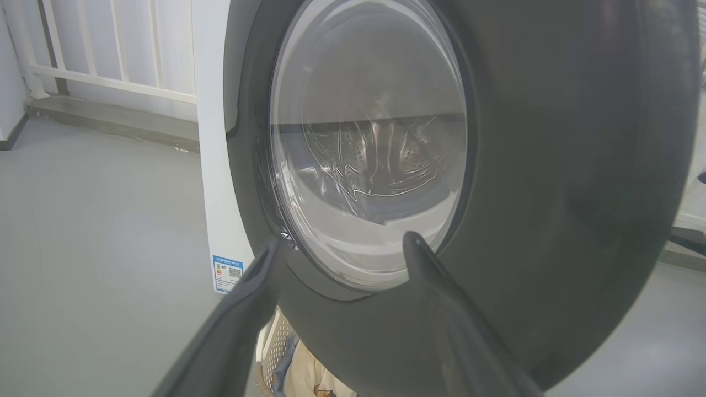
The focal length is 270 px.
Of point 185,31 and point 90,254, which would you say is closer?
point 90,254

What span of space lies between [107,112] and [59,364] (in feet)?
4.548

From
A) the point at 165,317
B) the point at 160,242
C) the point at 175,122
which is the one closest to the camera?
the point at 165,317

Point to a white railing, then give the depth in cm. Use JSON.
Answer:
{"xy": [120, 81], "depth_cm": 126.2}

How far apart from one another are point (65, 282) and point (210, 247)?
38.5cm

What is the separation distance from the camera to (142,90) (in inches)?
50.19

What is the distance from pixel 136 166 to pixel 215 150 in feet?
3.098

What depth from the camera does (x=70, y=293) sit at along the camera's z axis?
0.583 metres

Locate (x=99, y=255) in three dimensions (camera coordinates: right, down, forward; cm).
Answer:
(-67.1, 10.9, 69.0)

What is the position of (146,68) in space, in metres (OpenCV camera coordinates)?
(-0.979, -0.688, 1.235)

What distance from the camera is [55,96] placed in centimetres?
136.6

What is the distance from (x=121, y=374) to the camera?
471 mm

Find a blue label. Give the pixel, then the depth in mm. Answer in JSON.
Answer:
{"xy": [228, 273], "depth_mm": 599}

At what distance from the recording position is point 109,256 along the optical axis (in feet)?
2.278

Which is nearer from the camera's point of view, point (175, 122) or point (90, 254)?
point (90, 254)

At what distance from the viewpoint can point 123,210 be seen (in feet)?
2.822

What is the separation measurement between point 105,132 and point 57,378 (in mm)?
1337

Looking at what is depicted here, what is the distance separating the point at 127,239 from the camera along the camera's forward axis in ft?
2.496

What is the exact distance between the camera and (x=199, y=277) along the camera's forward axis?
0.697m
